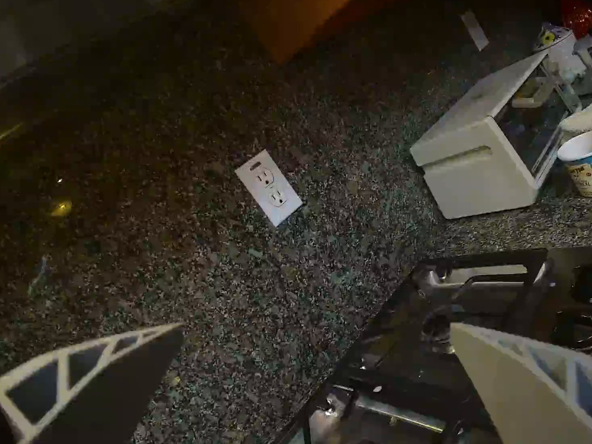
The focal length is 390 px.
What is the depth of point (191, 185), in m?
0.577
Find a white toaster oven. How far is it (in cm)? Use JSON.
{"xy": [485, 159], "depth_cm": 69.8}
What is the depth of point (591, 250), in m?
0.491
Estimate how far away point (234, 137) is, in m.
0.623
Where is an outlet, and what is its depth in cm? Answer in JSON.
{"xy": [263, 179], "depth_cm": 64.2}
